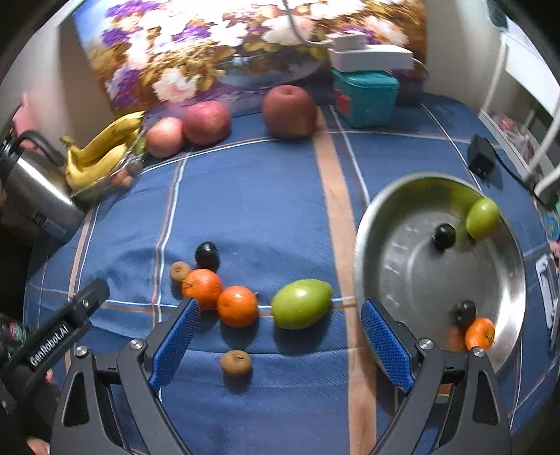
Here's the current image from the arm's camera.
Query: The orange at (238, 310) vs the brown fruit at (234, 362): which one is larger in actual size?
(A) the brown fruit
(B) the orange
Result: B
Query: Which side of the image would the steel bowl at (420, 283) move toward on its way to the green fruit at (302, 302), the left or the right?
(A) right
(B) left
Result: B
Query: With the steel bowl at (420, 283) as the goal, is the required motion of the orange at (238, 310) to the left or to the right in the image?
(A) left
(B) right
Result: B
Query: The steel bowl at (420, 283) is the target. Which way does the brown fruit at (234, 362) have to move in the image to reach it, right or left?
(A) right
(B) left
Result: A
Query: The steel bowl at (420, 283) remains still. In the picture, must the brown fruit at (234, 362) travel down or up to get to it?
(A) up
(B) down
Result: A
